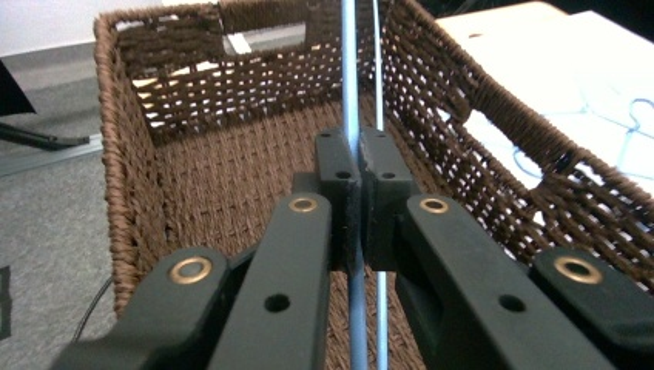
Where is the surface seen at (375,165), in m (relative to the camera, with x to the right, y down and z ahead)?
(0.013, -0.005, 0.092)

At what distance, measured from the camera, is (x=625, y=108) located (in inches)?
17.31

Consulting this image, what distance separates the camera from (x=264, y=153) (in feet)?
1.072

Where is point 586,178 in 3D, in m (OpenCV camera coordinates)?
(0.162, -0.004, 0.208)

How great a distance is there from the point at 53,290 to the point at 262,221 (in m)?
0.940

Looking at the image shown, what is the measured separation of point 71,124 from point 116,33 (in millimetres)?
1287

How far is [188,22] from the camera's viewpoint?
0.874 feet

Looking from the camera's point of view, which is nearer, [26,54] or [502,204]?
[502,204]

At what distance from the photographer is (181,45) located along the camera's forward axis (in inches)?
10.91

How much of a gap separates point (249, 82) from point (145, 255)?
0.222 metres

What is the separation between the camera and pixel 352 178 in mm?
89

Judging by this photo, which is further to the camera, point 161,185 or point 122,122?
point 161,185

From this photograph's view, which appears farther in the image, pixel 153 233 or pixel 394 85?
pixel 394 85

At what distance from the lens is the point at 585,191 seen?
8.27 inches

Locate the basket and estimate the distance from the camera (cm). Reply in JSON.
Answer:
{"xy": [124, 154], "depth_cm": 18.0}

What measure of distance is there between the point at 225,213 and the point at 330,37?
0.203 meters

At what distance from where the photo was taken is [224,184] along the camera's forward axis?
299 mm

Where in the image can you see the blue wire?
(350,79)

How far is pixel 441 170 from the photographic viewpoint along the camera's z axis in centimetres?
32.4
